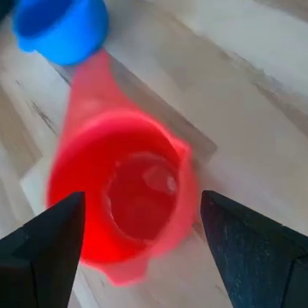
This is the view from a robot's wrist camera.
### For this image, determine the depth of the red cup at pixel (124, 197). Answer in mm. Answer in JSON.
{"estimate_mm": 181}

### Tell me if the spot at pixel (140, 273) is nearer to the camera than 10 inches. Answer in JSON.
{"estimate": true}

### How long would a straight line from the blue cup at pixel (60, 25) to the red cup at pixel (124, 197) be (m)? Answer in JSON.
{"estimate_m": 0.135}

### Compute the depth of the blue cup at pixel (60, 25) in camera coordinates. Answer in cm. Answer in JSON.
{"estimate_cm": 20.0}

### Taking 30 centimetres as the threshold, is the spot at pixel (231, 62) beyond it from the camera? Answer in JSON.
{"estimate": false}

